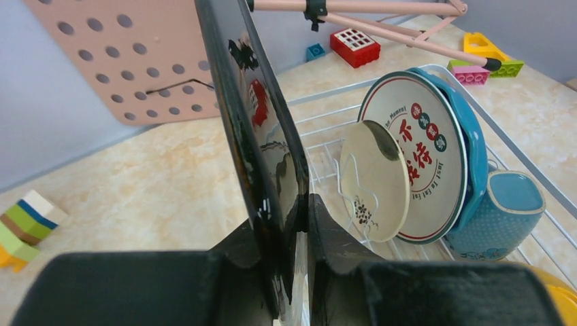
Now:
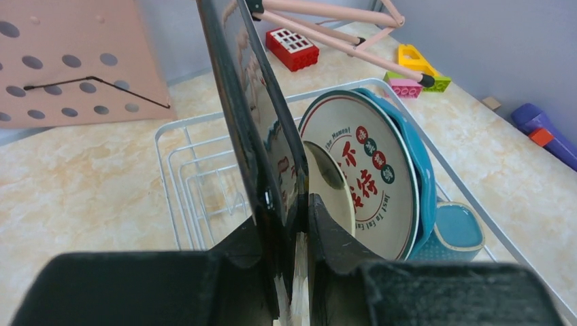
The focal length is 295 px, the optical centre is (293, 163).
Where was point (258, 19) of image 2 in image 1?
[323, 21]
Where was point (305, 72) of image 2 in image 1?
[367, 67]
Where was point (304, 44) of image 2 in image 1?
[366, 42]
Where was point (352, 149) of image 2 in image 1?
[408, 126]
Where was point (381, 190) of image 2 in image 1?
[435, 159]
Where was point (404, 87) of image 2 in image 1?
[469, 74]
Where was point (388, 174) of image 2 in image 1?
[440, 143]
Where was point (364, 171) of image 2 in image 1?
[419, 144]
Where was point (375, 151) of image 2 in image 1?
[428, 124]
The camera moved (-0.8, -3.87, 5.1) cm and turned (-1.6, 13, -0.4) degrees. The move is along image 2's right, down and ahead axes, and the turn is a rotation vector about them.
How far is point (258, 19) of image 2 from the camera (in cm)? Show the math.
In image 1: (323, 21)
Lens distortion: small
With the camera's turn undone = (323, 21) rotated by (1.6, -13, 0.4) degrees = (257, 10)
Shift in y = 10 - 19 = -9 px, too small to triangulate
Estimated depth ~ 40.6 cm
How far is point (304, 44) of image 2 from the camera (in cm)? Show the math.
In image 1: (366, 42)
Lens distortion: small
With the camera's turn undone = (366, 42) rotated by (1.6, -13, 0.4) degrees = (299, 36)
Shift in y = 36 - 44 = -8 px, too small to triangulate
Estimated depth ~ 57.3 cm
